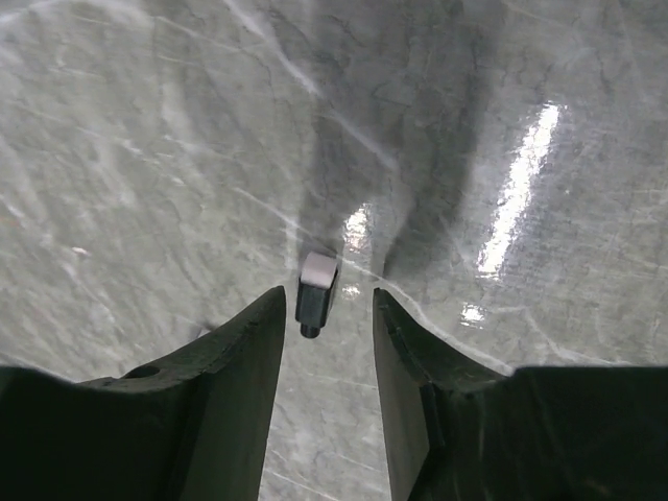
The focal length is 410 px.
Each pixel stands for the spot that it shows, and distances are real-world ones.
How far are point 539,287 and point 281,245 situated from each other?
94mm

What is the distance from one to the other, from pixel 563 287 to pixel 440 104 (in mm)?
76

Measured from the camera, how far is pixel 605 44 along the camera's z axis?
9.3 centimetres

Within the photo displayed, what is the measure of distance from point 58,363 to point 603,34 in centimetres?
34.0

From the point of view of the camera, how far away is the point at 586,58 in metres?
0.096

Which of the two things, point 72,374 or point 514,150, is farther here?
point 72,374

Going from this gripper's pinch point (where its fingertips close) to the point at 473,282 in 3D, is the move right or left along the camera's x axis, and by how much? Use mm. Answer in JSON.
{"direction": "right", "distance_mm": 52}

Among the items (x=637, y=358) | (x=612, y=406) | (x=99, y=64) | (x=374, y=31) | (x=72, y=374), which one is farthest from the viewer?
(x=72, y=374)

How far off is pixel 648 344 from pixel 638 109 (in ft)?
0.293

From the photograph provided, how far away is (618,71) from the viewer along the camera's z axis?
96mm

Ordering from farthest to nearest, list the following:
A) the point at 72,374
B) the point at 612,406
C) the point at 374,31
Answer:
1. the point at 72,374
2. the point at 374,31
3. the point at 612,406

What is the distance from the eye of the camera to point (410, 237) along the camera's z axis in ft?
0.461

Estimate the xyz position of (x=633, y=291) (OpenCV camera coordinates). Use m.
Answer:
(0.095, 0.014, 0.132)

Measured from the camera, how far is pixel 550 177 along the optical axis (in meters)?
0.115

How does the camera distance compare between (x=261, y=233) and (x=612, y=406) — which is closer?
(x=612, y=406)

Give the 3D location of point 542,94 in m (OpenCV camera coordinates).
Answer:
(0.051, -0.039, 0.103)

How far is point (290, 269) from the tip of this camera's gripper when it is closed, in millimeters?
24

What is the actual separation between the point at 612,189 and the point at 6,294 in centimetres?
30.0

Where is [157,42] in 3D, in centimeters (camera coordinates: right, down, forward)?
(-5.4, -6.0, 11.9)

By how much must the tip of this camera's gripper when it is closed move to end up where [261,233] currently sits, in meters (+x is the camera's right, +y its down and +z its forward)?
(-0.025, -0.024, 0.007)

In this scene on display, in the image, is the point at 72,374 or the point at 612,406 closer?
the point at 612,406

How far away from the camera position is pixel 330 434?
0.806ft

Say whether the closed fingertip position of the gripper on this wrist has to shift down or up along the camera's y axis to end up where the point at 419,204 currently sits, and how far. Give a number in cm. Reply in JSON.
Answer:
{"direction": "up", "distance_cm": 3.3}

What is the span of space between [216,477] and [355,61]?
0.102m

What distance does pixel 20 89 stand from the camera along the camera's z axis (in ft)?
0.464

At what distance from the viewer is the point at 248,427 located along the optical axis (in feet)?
0.321

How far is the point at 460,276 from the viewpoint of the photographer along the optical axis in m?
0.145
